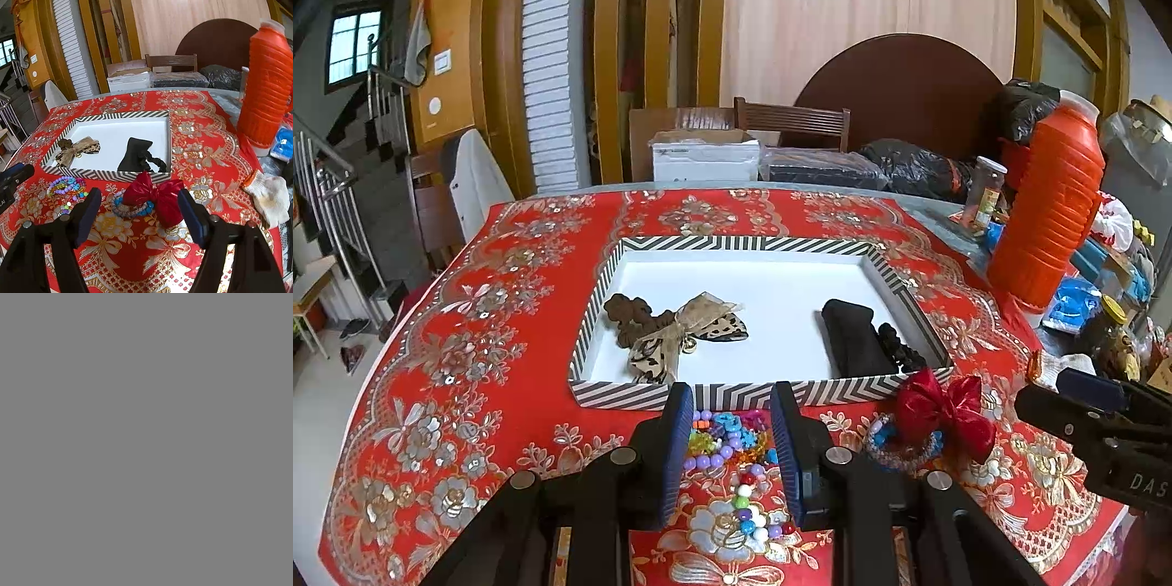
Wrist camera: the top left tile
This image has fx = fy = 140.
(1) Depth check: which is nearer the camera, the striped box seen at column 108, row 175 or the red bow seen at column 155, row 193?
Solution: In the depth comparison of the striped box seen at column 108, row 175 and the red bow seen at column 155, row 193, the closer one is the red bow.
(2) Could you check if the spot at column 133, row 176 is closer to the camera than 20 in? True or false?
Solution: true
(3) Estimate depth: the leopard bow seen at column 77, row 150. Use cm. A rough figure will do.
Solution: From the viewpoint of this photo, the leopard bow seen at column 77, row 150 is 33 cm away.
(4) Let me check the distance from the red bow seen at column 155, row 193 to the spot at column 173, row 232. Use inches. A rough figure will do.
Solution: The red bow seen at column 155, row 193 and the spot at column 173, row 232 are 3 in apart.
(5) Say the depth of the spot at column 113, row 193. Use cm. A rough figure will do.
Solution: Measured from the camera, the spot at column 113, row 193 is 25 cm away.
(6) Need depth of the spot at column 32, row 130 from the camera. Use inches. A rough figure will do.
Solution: Measured from the camera, the spot at column 32, row 130 is 73 in away.
